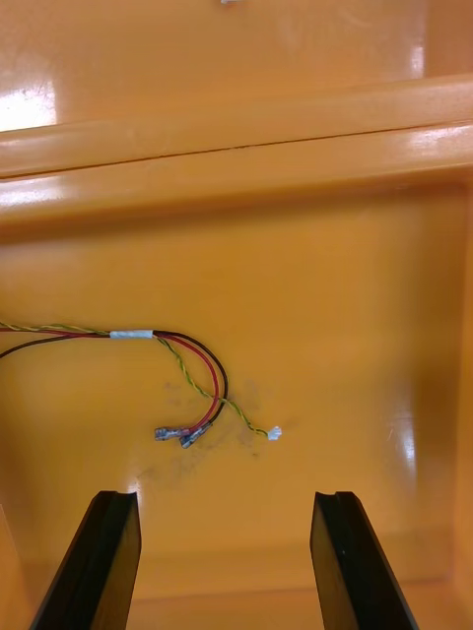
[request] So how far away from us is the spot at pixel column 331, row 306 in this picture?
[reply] About 219 mm.
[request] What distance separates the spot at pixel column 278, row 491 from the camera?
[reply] It's 252 mm away.
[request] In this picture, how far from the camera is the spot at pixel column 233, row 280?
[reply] Looks like 216 mm.
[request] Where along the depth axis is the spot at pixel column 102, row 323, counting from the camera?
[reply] The spot at pixel column 102, row 323 sits about 222 mm away.
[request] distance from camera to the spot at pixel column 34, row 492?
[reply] The depth is 253 mm.
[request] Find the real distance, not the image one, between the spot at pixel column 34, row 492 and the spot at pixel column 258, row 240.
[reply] 217 mm
